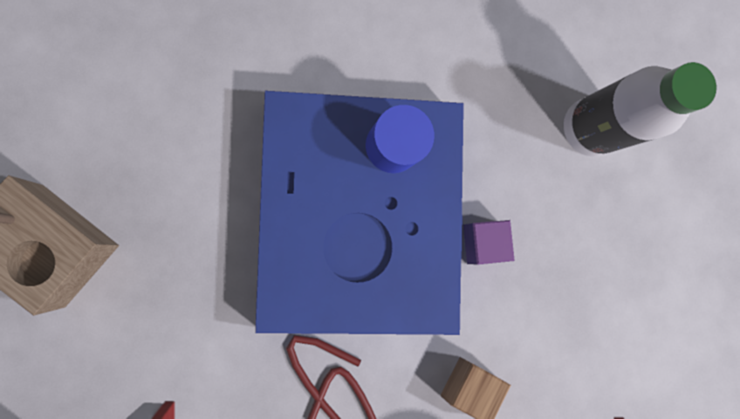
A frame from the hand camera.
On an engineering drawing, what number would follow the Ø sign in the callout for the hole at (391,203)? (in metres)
~0.010 m
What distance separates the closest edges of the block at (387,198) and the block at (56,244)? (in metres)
~0.101 m
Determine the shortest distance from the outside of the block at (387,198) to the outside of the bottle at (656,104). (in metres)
~0.094 m
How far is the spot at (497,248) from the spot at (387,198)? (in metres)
~0.091 m
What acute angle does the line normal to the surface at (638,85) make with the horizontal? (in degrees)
~24°
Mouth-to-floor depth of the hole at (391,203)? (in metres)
~0.006 m
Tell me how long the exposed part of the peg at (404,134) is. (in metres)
~0.044 m
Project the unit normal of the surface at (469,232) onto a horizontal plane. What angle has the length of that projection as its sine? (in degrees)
~89°
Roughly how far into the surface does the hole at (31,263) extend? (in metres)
~0.023 m
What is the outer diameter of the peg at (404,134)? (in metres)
~0.040 m
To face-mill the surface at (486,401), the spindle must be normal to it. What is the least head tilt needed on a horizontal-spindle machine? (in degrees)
~90°
